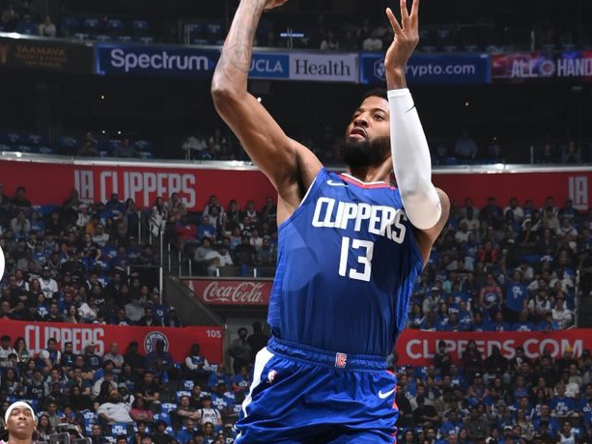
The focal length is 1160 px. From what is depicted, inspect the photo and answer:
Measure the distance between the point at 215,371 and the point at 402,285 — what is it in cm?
1836

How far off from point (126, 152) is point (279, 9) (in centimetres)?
643

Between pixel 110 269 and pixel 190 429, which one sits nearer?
pixel 190 429

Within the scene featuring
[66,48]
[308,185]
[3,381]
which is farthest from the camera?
[66,48]

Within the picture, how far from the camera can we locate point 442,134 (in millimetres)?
33761

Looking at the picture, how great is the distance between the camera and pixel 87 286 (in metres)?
24.0

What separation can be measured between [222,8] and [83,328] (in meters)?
14.9

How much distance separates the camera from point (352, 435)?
4565 millimetres

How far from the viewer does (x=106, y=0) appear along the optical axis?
3366cm

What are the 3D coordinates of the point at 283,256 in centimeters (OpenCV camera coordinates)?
(-5, 14, 480)

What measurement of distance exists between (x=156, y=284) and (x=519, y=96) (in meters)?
13.4

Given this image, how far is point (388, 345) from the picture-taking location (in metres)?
4.81

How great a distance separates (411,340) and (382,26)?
42.1 ft

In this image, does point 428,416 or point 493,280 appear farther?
point 493,280

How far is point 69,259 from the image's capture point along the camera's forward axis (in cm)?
2464

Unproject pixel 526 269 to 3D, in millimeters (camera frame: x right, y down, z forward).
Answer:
(5137, 1066, 25974)

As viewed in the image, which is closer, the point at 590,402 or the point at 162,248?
the point at 590,402

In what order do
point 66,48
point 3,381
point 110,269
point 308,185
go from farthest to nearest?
point 66,48 > point 110,269 > point 3,381 > point 308,185

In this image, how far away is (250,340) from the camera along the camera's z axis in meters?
24.0

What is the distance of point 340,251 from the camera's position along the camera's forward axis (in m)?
4.70

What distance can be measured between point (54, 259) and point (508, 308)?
9.80 m

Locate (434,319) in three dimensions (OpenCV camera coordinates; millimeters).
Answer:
(2923, 2056, 24634)

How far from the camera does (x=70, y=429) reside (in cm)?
1794
